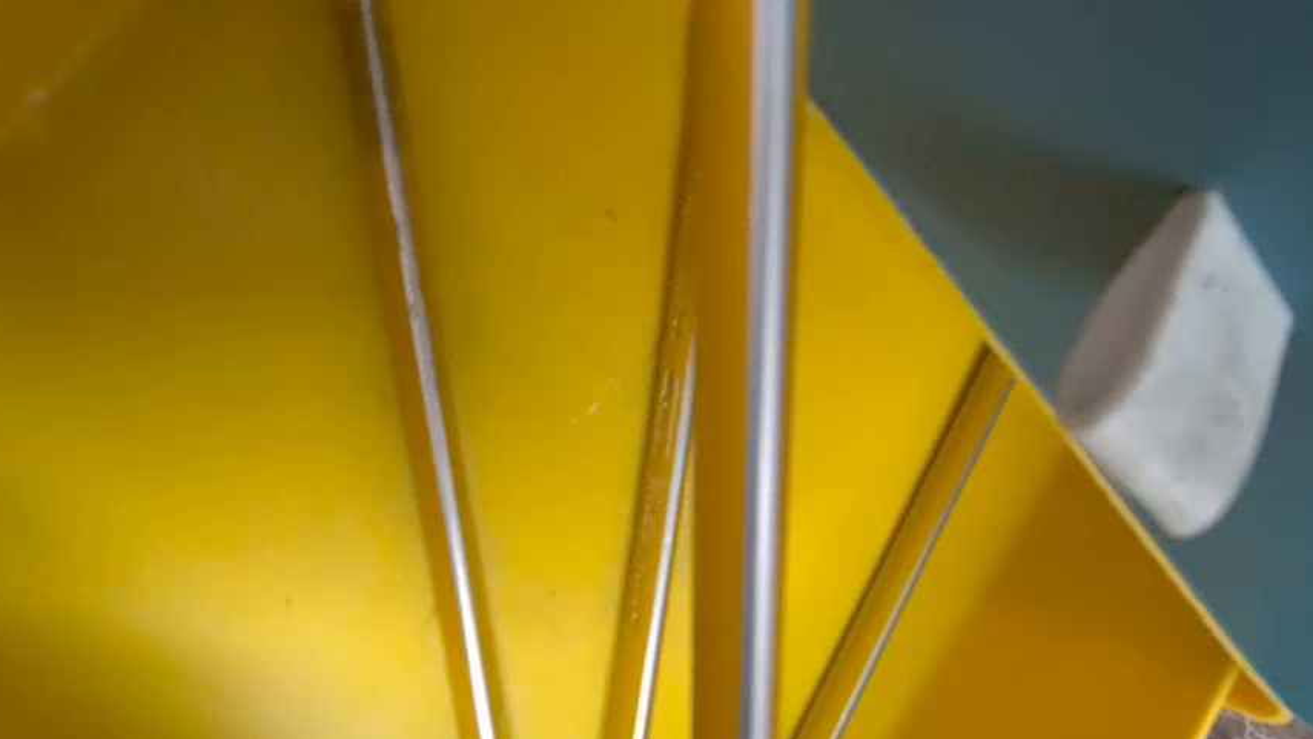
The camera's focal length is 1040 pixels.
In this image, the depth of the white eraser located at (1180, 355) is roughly 0.08 m.
